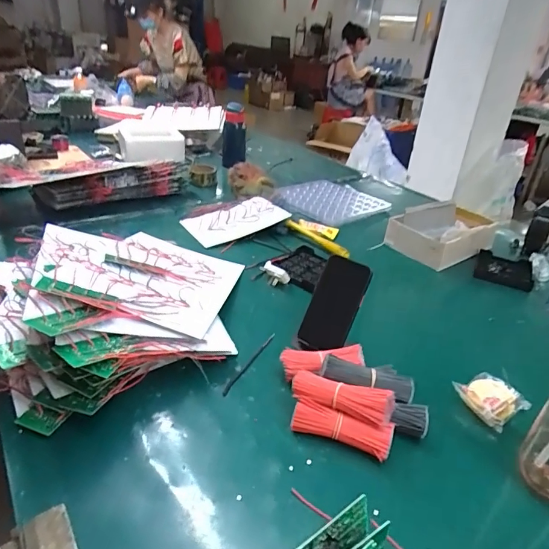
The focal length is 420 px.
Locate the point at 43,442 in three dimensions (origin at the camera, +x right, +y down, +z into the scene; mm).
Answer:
(-266, 193, 484)

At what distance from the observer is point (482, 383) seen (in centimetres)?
58.9

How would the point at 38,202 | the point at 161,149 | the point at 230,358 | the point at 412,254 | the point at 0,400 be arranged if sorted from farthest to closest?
the point at 161,149 → the point at 38,202 → the point at 412,254 → the point at 230,358 → the point at 0,400

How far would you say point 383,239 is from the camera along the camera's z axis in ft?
3.268

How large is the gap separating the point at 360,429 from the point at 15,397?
433 mm

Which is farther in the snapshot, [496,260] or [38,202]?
[38,202]

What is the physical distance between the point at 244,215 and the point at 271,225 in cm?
8.2

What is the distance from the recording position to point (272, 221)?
1006 mm

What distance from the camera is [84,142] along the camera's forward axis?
1.625m

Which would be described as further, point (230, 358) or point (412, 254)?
point (412, 254)

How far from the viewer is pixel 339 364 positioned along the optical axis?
1.815ft

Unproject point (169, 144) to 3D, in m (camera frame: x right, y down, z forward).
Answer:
(-0.348, -0.429, 1.389)

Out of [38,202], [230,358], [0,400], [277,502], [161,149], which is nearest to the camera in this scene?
[277,502]

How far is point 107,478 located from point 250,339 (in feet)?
0.933

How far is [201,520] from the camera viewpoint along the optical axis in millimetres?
432

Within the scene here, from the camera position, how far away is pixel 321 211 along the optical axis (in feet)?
3.580

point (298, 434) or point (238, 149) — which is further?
point (238, 149)

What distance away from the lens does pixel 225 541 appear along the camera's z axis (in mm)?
415

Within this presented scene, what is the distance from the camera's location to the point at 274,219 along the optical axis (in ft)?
3.325

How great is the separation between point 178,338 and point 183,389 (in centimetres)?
7.0

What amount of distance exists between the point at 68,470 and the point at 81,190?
72.7 centimetres

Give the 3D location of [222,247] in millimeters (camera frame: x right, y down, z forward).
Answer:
(-112, -59, 911)

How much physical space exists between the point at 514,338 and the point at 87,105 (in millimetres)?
1723
